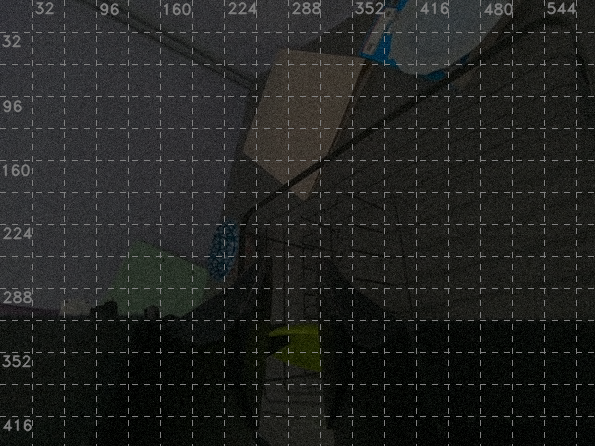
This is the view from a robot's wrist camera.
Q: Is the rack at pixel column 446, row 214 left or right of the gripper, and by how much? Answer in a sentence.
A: Seen from the wrist camera, the rack at pixel column 446, row 214 is offset from the fingertips by 161 mm right.
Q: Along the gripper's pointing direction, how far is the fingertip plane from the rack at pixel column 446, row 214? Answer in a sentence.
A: Counting only the direction the gripper points, the rack at pixel column 446, row 214 is ahead of the jaw tips by 176 mm.
